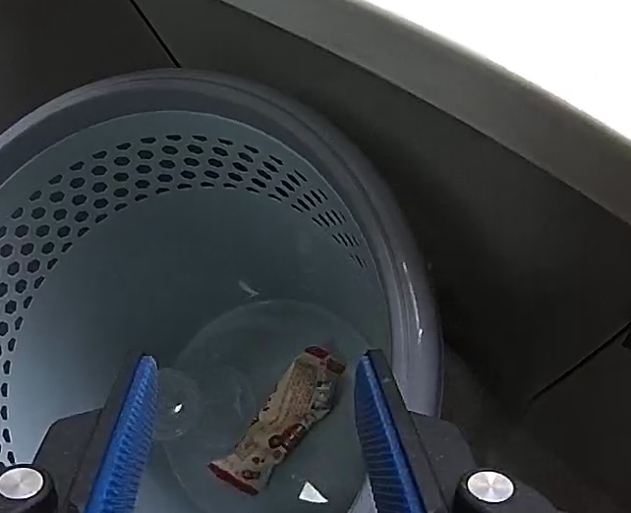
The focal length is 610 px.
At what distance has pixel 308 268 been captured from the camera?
1.258ft

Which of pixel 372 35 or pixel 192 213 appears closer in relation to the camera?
pixel 372 35

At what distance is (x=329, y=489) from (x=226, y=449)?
0.089 metres

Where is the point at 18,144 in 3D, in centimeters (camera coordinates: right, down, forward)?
(-14.8, -5.5, 27.2)

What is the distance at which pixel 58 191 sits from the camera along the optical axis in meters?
0.308

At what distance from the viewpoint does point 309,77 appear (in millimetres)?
288

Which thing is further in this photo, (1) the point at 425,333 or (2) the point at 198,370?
(2) the point at 198,370

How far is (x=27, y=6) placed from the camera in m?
0.289

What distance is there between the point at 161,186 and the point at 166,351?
178mm

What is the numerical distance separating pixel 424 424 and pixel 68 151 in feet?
0.829

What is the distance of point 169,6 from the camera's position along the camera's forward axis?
1.098 ft

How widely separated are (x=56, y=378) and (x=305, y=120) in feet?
0.809

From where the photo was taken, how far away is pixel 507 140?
0.170m

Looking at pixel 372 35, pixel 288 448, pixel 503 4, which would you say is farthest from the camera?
pixel 288 448

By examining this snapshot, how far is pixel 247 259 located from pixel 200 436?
161 mm

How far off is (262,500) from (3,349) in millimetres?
224

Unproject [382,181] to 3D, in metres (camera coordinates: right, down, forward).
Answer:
(0.025, -0.028, 0.221)

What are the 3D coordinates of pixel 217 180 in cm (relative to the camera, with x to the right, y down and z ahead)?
(-5.3, -4.1, 32.3)

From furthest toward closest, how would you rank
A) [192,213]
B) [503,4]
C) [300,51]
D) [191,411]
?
[191,411]
[192,213]
[300,51]
[503,4]

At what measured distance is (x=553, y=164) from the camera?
0.536 feet

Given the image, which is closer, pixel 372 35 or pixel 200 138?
pixel 372 35

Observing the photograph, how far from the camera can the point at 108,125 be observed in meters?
0.281

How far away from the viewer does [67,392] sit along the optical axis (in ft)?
1.209
